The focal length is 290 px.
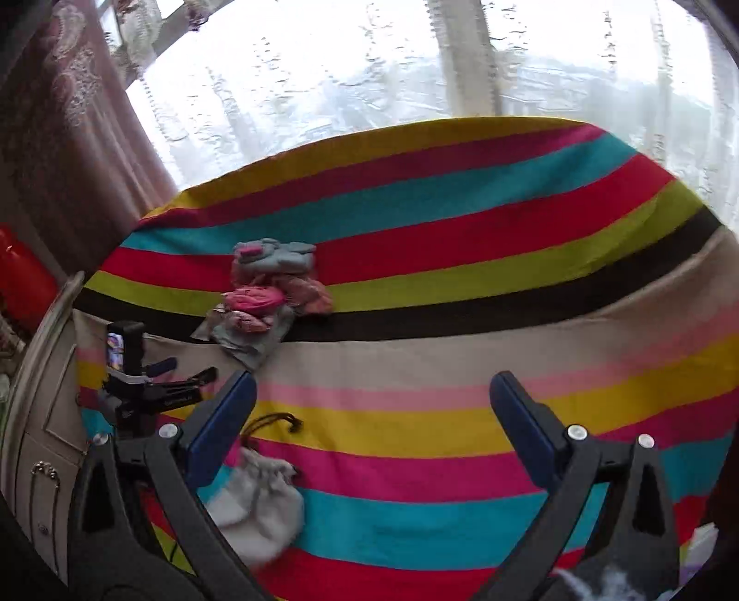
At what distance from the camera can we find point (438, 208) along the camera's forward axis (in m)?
0.306

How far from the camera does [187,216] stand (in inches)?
15.11

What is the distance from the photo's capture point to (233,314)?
29.4cm

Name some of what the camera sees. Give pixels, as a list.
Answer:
- white dresser (37, 444)
- red jug (23, 278)
- bright window (416, 70)
- grey drawstring pouch (259, 504)

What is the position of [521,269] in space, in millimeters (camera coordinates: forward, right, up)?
(272, 154, 22)

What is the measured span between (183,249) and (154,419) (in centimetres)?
28.2

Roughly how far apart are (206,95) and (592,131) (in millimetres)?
608

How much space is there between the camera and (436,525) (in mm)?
145

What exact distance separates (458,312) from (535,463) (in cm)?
21.8

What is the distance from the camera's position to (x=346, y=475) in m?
0.190

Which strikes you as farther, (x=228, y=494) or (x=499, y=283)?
(x=499, y=283)

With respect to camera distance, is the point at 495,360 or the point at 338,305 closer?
the point at 495,360

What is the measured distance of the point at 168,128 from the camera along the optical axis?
1.266ft

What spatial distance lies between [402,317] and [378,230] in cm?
10.8

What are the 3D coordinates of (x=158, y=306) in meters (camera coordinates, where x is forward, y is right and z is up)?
(0.345, -0.336, -0.025)

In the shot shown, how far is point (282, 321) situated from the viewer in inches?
12.21

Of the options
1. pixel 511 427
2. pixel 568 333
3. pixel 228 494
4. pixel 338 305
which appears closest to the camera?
pixel 511 427

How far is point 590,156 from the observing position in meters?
0.225
